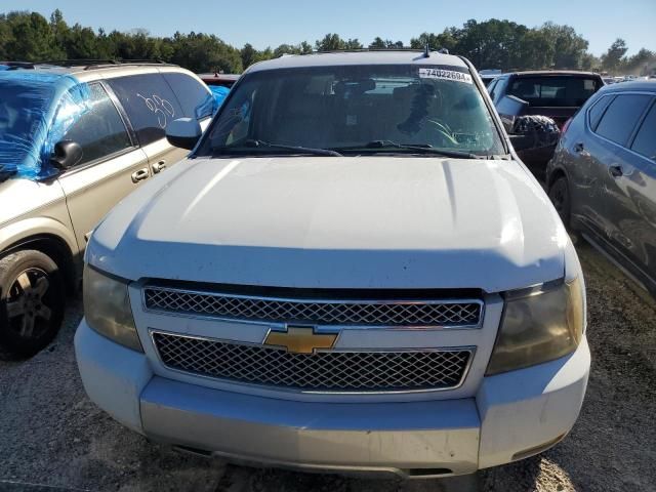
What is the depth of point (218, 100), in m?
6.953
